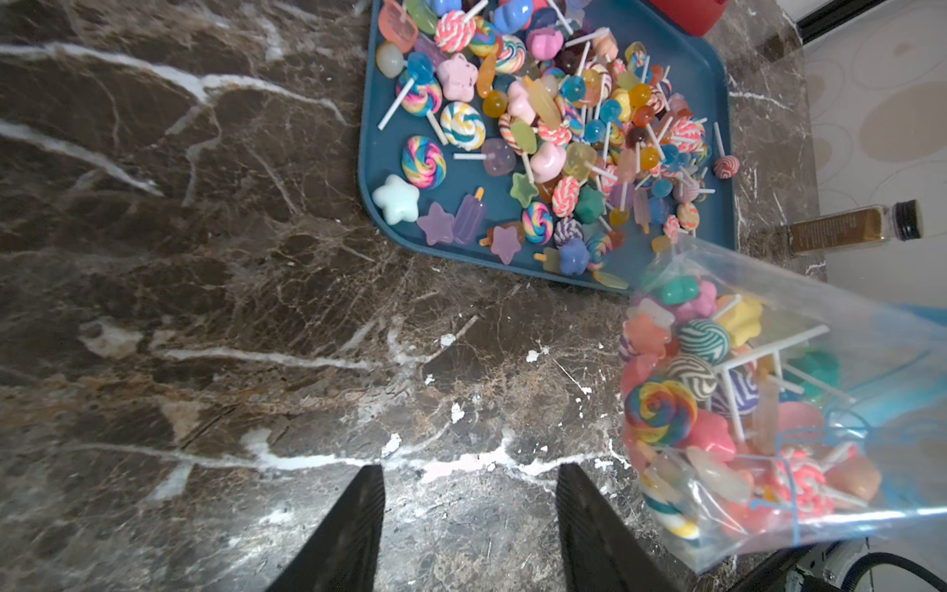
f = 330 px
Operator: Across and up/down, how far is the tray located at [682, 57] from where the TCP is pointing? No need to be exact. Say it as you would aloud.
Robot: right twenty-two centimetres, up fourteen centimetres
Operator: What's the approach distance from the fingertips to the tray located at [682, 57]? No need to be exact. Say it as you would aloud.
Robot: thirty-four centimetres
